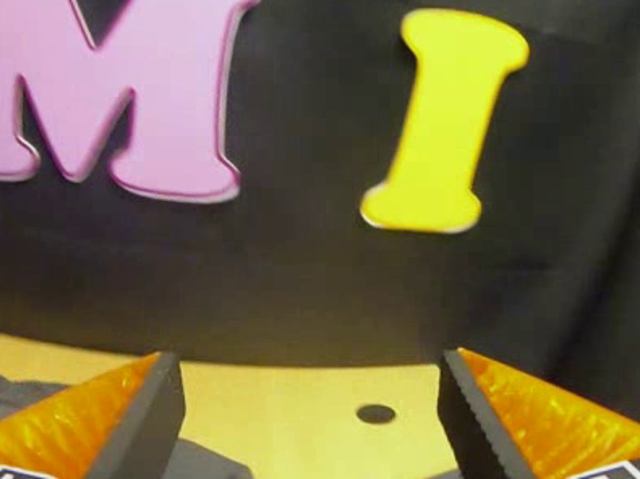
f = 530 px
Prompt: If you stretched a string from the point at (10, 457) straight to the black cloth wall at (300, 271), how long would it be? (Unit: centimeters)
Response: Roughly 60.2 cm.

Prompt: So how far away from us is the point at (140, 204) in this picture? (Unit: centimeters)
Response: 60.7 cm from the camera.

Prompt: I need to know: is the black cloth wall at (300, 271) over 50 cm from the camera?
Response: Yes.

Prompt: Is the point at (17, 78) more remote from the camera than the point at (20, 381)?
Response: No.

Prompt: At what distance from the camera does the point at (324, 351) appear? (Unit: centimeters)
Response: Maybe 76.3 cm.

